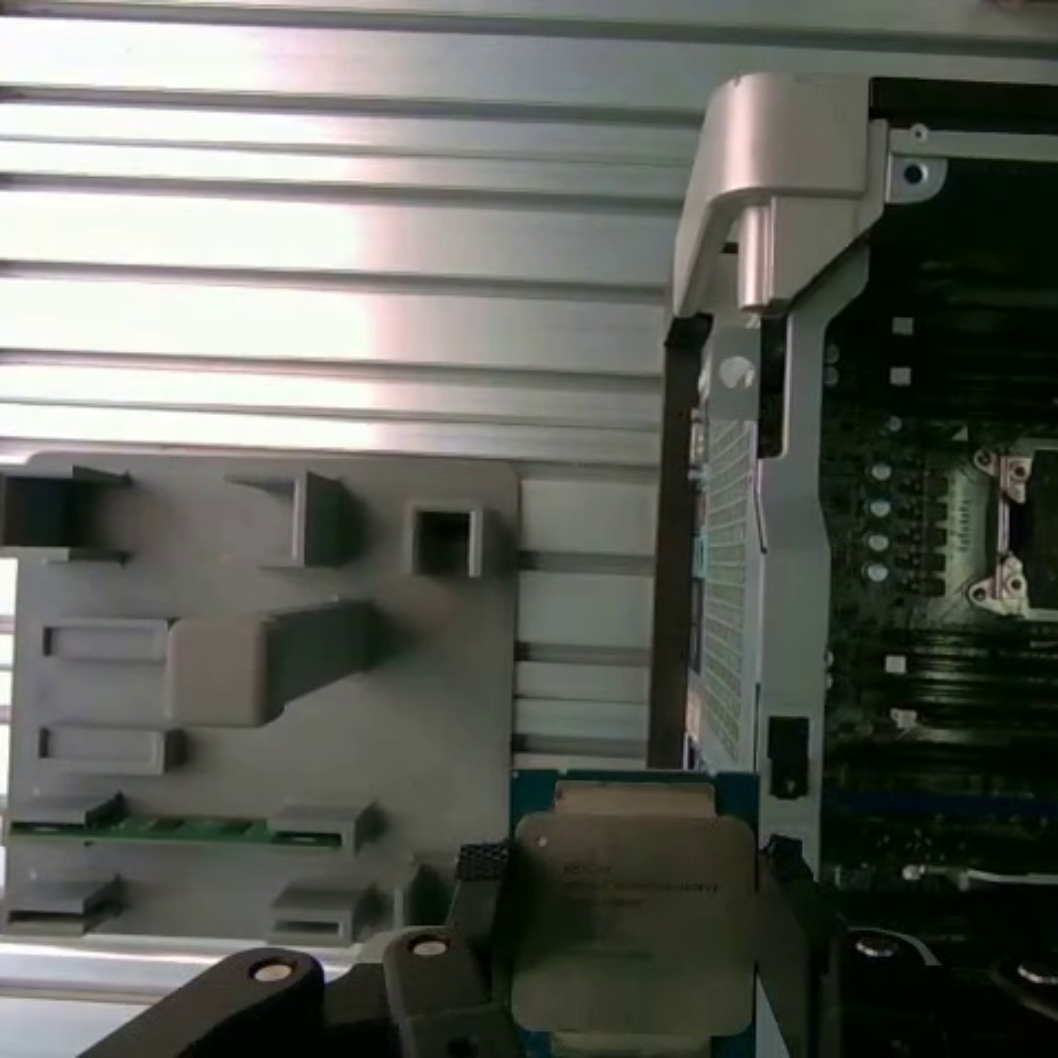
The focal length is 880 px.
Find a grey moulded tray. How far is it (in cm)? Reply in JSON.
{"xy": [267, 644], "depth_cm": 23.9}
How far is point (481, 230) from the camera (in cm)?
38.7
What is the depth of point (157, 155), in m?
0.391
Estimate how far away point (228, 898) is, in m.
0.373
